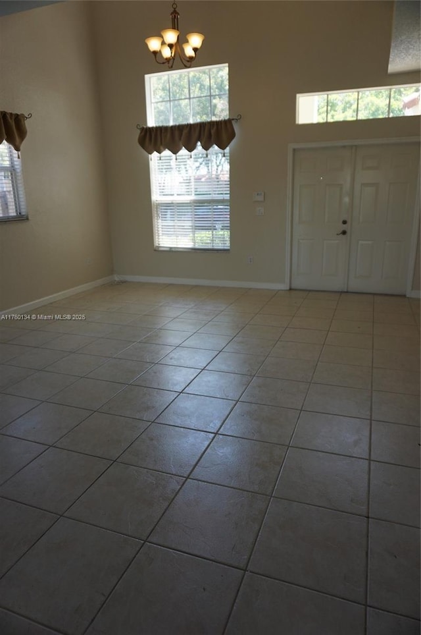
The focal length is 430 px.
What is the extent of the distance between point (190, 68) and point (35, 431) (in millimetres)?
5172

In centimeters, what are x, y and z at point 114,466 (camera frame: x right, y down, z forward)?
(-49, 76, 216)

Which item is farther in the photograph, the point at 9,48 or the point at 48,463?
the point at 9,48

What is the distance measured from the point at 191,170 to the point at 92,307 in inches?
95.6

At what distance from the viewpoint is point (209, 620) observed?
1.38m

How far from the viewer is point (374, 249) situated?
5516 millimetres

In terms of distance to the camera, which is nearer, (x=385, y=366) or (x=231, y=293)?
(x=385, y=366)

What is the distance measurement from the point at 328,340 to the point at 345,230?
2.24 metres

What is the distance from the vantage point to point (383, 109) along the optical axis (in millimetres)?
5074

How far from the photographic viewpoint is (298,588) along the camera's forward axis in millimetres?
1481

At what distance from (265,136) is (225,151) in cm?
58

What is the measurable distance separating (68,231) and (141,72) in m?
2.43

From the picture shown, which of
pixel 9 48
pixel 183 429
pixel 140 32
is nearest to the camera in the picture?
pixel 183 429

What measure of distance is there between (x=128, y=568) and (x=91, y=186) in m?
5.58

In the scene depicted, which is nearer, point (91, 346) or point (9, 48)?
point (91, 346)

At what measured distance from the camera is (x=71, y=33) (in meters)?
5.51

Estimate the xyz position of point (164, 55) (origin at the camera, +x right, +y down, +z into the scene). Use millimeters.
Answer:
(-445, -2511, 4102)

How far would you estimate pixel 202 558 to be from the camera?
1.62 m

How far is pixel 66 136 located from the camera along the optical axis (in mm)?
5605

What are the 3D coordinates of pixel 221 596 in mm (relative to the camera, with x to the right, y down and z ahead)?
(37, 952, 1460)

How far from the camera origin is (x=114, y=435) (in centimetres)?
244

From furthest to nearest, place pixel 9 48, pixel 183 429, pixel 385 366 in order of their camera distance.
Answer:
pixel 9 48, pixel 385 366, pixel 183 429

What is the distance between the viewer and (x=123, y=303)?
541 centimetres
